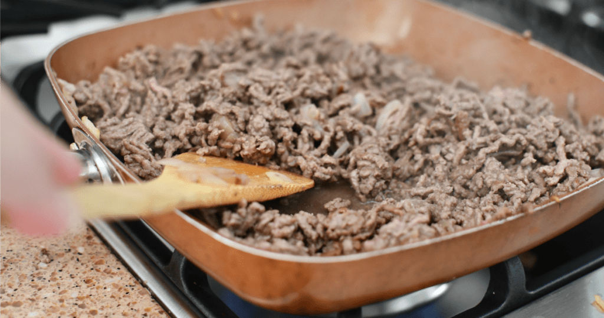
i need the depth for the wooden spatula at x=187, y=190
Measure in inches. 11.7in
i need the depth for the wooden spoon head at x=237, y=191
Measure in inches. 12.7in
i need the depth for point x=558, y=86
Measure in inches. 18.6in
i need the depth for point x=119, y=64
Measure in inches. 18.8in
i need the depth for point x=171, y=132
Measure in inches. 16.0in
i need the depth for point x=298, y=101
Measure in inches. 17.4in
